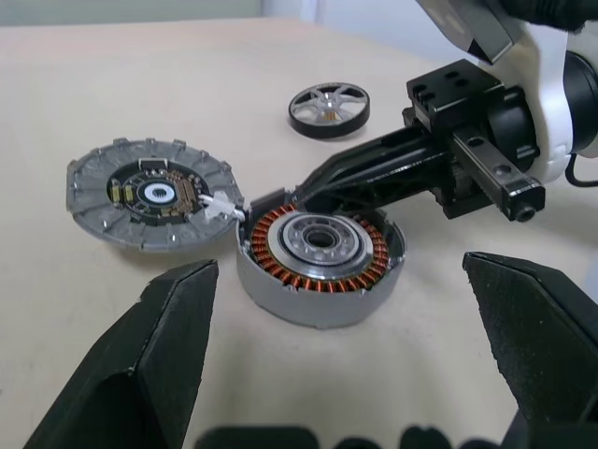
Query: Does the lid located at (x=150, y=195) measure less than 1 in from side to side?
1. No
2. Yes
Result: 1
